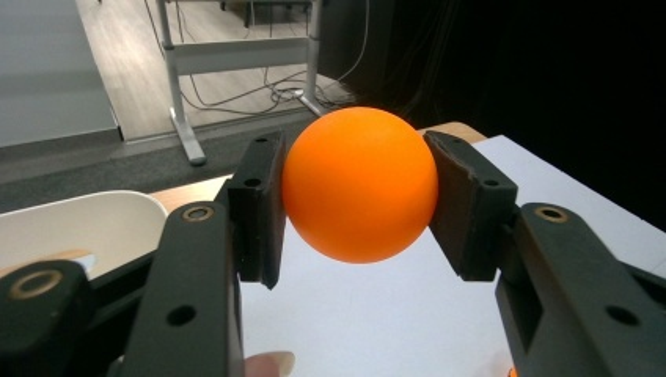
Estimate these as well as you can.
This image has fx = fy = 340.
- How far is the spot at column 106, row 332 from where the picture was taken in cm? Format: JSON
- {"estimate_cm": 6.4}
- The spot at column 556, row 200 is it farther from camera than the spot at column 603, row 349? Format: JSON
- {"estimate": true}
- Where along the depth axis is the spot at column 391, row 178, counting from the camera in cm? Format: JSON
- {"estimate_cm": 9.2}
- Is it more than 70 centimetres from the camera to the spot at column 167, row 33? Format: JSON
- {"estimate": true}
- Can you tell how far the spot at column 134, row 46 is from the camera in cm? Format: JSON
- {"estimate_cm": 261.6}
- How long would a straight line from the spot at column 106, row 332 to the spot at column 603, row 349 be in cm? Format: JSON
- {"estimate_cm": 8.2}
